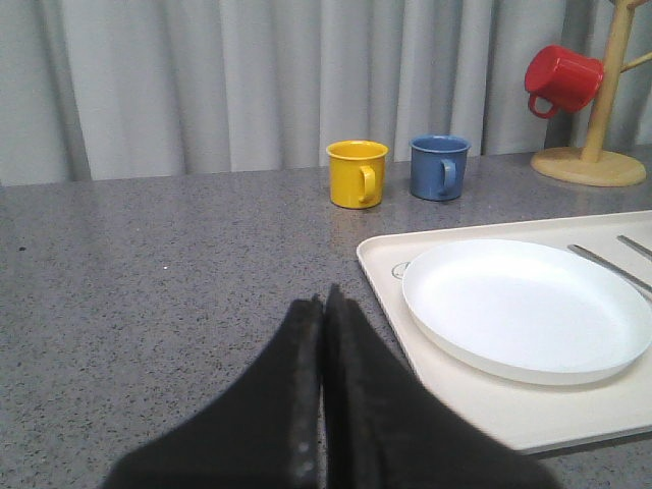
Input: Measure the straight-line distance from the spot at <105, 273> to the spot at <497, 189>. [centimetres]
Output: Close to 49.8 cm.
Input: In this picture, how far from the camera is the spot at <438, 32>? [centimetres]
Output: Depth: 74.8 cm.
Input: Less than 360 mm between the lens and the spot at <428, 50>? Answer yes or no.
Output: no
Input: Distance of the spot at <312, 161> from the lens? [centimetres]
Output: Approximately 80.1 cm.
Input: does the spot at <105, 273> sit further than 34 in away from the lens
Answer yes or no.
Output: no
